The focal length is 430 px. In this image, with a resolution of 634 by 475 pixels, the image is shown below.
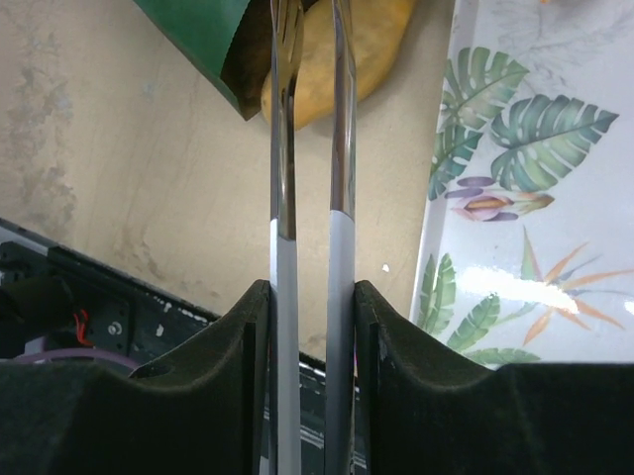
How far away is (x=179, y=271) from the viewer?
39.9 centimetres

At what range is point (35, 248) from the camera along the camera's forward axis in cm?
46.9

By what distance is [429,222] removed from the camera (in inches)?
11.17

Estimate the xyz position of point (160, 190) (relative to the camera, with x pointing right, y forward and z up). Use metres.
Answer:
(-0.141, 0.387, 0.042)

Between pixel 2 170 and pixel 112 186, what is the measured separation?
167 mm

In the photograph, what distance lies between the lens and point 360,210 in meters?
0.32

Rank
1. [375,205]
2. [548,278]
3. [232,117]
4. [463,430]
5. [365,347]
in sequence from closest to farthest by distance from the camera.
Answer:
[463,430] < [365,347] < [548,278] < [375,205] < [232,117]

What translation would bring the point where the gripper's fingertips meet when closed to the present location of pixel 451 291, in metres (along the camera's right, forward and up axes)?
(0.095, 0.148, -0.020)

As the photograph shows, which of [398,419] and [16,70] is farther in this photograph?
[16,70]

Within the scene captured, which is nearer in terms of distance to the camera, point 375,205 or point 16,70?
point 375,205

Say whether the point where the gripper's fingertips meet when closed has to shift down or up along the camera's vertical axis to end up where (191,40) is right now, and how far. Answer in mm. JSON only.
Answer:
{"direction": "up", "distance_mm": 129}

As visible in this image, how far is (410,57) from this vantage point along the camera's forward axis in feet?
0.92

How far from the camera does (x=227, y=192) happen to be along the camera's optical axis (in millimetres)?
359

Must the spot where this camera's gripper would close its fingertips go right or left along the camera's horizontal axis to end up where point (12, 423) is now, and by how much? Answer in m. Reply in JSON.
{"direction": "left", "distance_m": 0.022}

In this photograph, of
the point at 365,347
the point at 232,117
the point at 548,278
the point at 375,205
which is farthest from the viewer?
the point at 232,117

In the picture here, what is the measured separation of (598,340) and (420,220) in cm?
13.5

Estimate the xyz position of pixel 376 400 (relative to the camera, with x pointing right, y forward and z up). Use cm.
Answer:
(1.2, 8.4, -3.2)

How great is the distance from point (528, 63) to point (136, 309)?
0.39m

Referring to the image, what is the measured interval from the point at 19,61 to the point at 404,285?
0.43 metres

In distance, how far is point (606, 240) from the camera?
0.823 ft

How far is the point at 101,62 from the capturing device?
38.4cm

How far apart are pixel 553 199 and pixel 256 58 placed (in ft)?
0.71

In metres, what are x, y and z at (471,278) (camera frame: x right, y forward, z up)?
(0.104, 0.289, -0.028)

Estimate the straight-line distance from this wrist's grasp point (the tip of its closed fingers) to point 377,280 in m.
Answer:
0.18

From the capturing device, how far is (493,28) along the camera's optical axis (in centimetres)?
25.2

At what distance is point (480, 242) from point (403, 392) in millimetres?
240

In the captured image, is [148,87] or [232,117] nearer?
[232,117]
